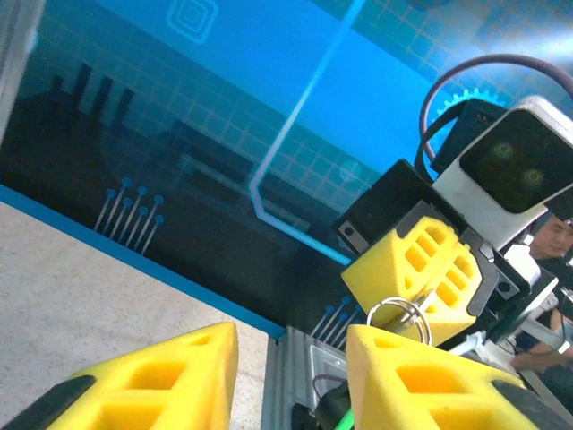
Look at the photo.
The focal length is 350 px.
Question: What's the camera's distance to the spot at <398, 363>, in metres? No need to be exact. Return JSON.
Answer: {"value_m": 0.07}

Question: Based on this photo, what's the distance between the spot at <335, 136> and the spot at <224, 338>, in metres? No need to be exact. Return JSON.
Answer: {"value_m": 0.63}

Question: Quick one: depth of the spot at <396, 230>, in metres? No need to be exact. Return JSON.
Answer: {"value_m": 0.15}

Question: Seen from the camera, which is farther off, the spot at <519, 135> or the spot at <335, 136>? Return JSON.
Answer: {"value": "spot at <335, 136>"}

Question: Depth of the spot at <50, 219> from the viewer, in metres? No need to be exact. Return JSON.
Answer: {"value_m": 0.70}

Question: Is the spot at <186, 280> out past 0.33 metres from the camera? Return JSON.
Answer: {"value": true}

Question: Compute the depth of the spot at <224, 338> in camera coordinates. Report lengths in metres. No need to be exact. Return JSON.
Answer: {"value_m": 0.08}

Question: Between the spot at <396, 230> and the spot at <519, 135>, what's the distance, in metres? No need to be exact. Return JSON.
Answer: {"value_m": 0.07}

